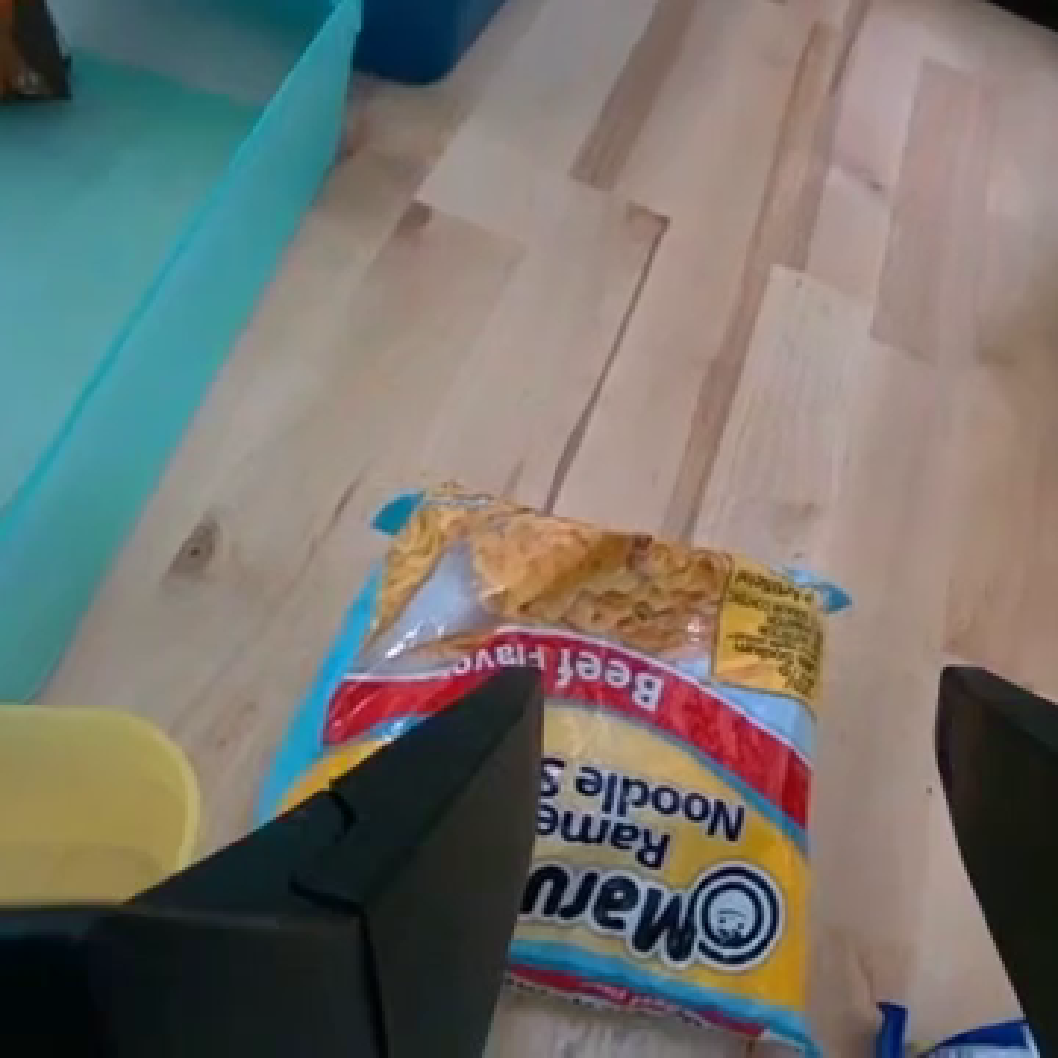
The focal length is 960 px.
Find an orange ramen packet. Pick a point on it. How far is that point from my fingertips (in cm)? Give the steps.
Where the fingertips would meet: pixel (749, 704), depth ≈ 11.0 cm
Orange ramen packet: pixel (598, 739), depth ≈ 20.5 cm
Ahead = object depth − fingertip depth = 20.5 − 11.0 = 9.5 cm
Right of the fingertips ≈ -2.4 cm
Down from the fingertips ≈ 2.4 cm
Distance = √(ahead² + right² + down²) = √(9.5² + (-2.4)² + 2.4²) = 10.1 cm
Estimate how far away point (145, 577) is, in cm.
24.6
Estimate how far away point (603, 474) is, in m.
0.302
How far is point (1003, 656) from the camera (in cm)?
30.9
